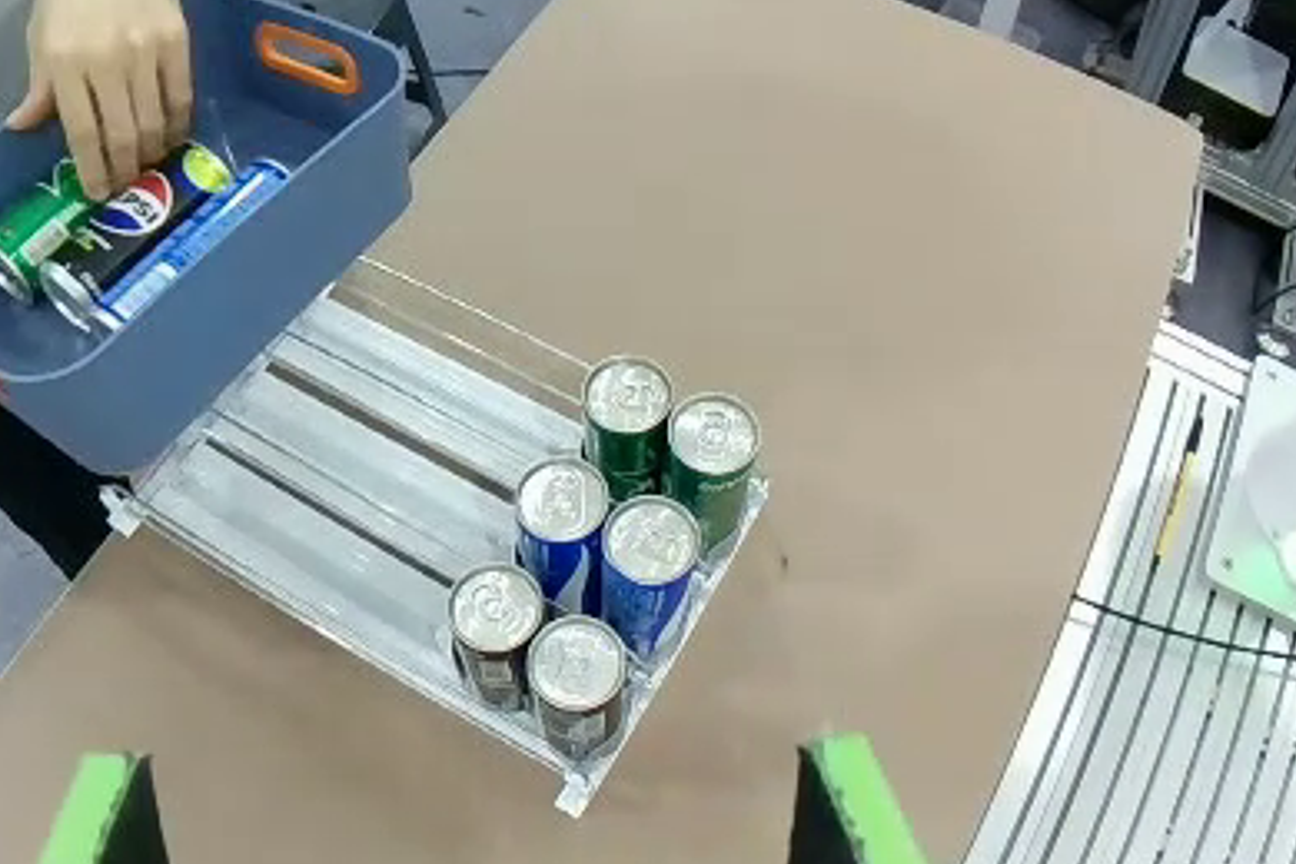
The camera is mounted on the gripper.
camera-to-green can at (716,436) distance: 26 in
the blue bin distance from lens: 28 in
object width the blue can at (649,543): 2 in
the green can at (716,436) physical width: 2 in
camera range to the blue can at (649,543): 25 in
